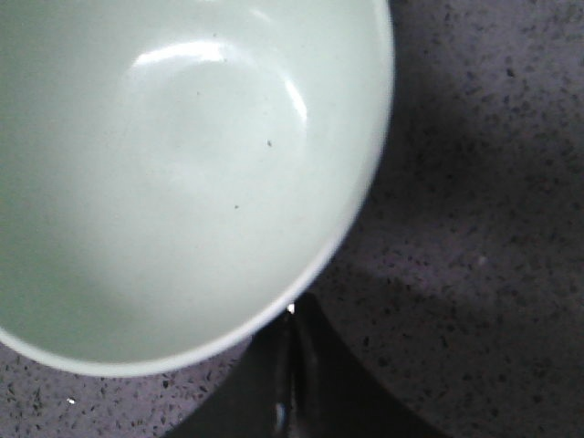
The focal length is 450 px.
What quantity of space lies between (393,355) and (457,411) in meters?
0.023

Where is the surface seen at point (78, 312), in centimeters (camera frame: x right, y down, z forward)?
(-5.7, 2.8, 12.2)

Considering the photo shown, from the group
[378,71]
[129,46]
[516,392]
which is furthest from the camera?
[129,46]

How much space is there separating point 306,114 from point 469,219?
6.0cm

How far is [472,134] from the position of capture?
0.140m

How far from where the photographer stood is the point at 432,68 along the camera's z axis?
0.477ft

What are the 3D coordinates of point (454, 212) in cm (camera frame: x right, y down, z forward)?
(5.1, 0.1, 13.9)

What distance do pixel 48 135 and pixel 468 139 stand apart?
13.4 cm

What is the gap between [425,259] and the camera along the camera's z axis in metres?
0.140

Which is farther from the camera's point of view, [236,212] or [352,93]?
[236,212]

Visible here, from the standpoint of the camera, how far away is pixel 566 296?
0.426 ft

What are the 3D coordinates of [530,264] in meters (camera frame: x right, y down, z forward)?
(0.071, 0.016, 0.133)

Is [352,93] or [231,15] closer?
[352,93]

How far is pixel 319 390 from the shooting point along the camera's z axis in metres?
0.072

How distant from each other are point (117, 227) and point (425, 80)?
0.111 meters

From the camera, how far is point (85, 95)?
15.2 centimetres

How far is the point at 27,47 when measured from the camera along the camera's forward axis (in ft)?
0.455

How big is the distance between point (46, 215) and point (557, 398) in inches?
6.31

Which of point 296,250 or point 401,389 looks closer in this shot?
point 296,250

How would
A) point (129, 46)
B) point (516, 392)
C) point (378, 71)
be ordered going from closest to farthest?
point (378, 71)
point (516, 392)
point (129, 46)

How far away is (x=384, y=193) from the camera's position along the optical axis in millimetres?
145

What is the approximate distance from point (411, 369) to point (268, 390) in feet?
0.262

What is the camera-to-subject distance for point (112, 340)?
0.113 metres
